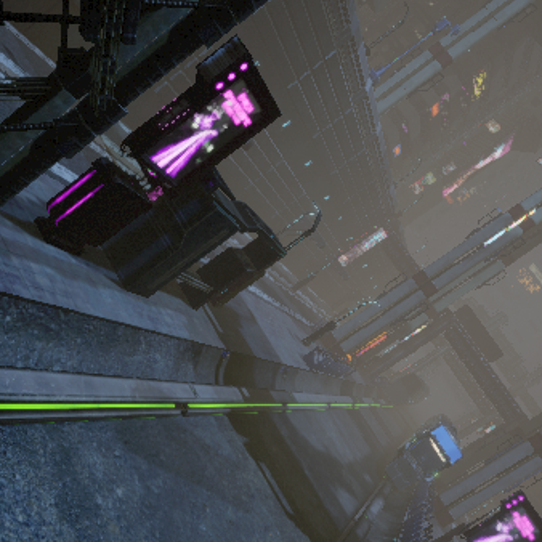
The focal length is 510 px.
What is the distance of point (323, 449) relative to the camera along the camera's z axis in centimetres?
2550

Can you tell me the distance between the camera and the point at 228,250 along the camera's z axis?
18646mm

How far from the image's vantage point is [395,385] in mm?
63694

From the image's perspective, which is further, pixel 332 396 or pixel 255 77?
pixel 332 396

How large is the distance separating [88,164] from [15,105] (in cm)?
291

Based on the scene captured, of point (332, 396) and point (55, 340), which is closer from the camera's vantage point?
point (55, 340)

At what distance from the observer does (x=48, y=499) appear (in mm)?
8686

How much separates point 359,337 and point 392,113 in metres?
35.4

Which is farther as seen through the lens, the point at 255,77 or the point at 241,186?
the point at 241,186

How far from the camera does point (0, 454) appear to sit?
857 cm

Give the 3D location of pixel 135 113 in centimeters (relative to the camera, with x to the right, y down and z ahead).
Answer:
(-671, -776, 2889)

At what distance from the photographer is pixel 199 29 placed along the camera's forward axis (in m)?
9.10

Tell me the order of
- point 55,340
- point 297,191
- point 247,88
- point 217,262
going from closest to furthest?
point 55,340 → point 247,88 → point 217,262 → point 297,191

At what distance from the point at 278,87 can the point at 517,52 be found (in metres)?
45.6

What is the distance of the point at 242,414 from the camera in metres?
19.1

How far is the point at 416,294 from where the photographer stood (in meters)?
40.6

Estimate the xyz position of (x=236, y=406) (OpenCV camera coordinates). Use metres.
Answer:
(-1.21, 5.02, 18.45)

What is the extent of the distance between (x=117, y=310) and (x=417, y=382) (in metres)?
56.1

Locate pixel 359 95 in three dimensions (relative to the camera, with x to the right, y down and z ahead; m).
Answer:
(6.48, -11.98, 37.97)

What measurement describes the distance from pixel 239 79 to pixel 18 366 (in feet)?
24.2

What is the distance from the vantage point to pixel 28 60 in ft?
69.7

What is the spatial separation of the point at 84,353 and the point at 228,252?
755 cm

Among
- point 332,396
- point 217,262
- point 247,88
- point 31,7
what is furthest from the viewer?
point 332,396
